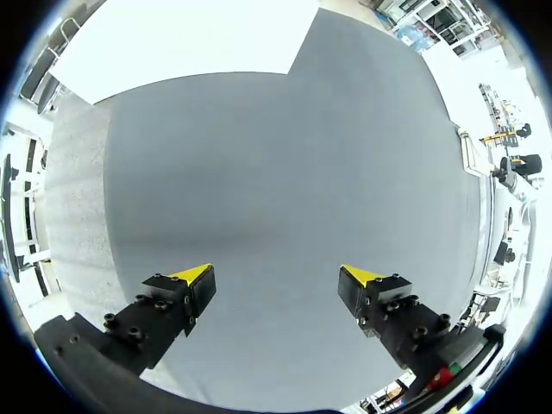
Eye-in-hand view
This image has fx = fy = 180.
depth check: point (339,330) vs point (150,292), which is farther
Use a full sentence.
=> Between point (339,330) and point (150,292), the more distant from the lens is point (339,330).
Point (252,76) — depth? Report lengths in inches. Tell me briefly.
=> Point (252,76) appears at a camera distance of 9.1 inches.
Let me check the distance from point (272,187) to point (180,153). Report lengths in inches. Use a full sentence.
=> Measured point to point, point (272,187) and point (180,153) are 5.3 inches apart.
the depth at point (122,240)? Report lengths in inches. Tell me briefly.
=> The distance from the camera to point (122,240) is 7.8 inches.
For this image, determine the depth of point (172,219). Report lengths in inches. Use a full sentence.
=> Relative to the camera, point (172,219) sits at a depth of 8.5 inches.
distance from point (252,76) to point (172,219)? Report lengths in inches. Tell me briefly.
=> From point (252,76) to point (172,219) it is 9.6 inches.
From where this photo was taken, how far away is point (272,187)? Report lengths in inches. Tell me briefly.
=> The camera depth at point (272,187) is 9.5 inches.
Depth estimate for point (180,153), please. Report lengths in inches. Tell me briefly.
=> The range from the camera to point (180,153) is 8.5 inches.
